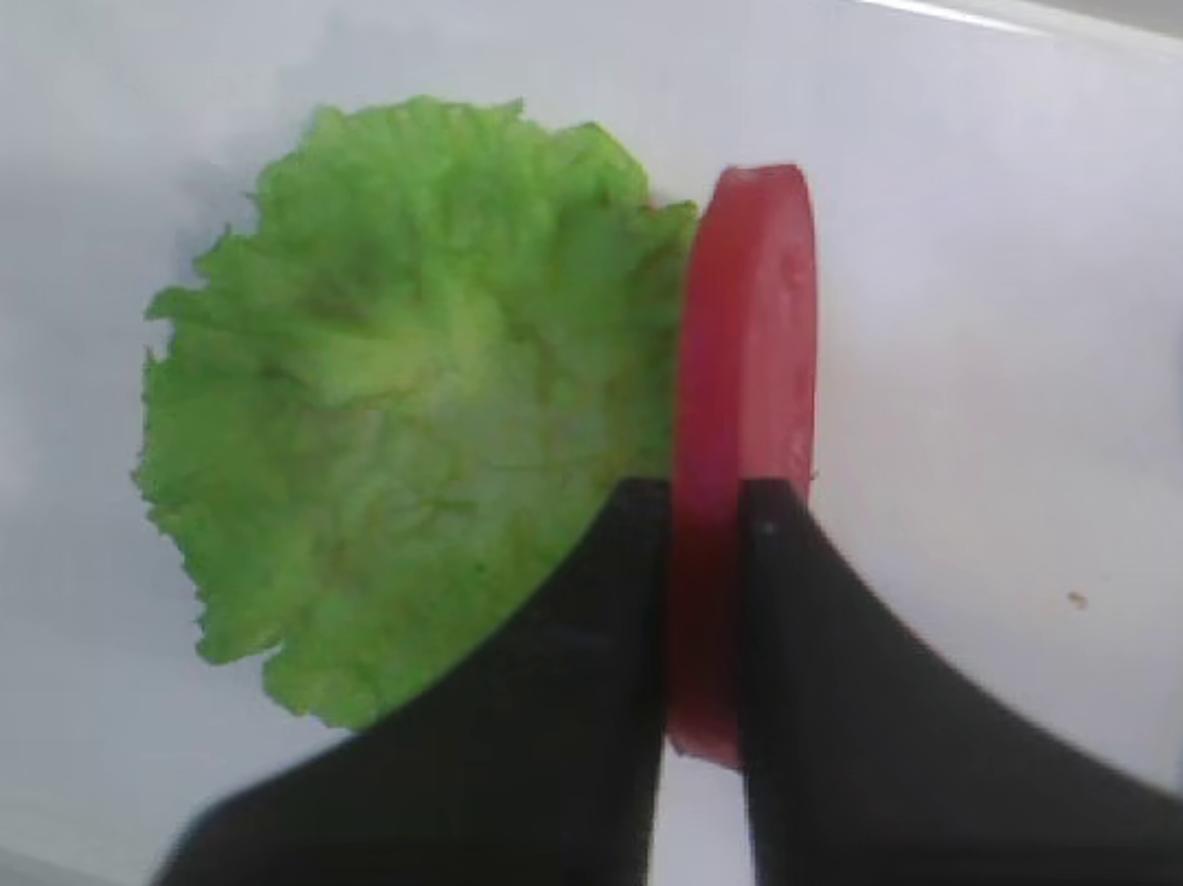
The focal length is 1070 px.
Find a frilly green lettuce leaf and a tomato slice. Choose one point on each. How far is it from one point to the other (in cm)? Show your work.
Frilly green lettuce leaf: pixel (407, 387), depth ≈ 22.0 cm
Tomato slice: pixel (742, 428), depth ≈ 11.2 cm
Gap in the image plane ≈ 6.5 cm
Depth gap = 22.0 − 11.2 = 10.8 cm
Straight-line distance = √(gap in the image plane² + depth gap²) = √(6.5² + 10.8²) = 12.6 cm
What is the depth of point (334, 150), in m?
0.214
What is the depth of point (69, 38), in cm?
21.6
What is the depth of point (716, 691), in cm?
11.1
